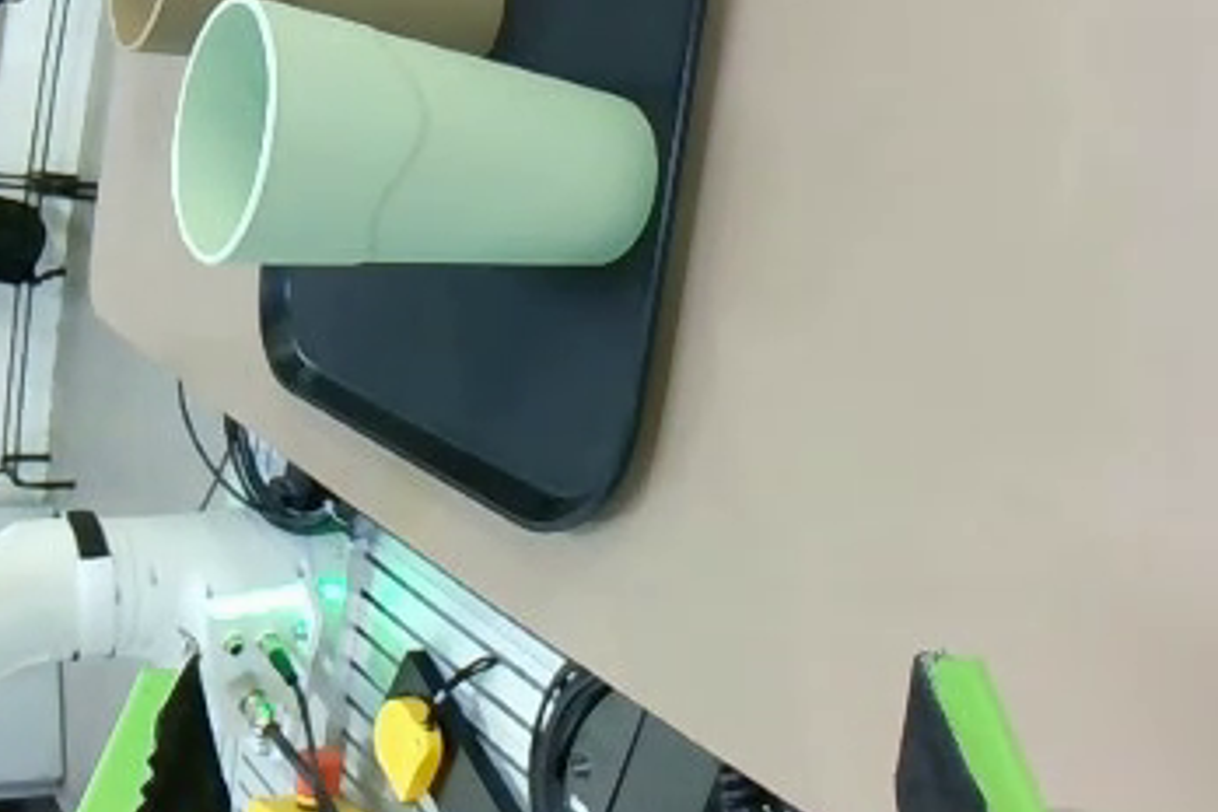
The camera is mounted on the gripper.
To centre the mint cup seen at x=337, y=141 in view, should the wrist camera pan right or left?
left
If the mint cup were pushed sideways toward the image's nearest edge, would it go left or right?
left
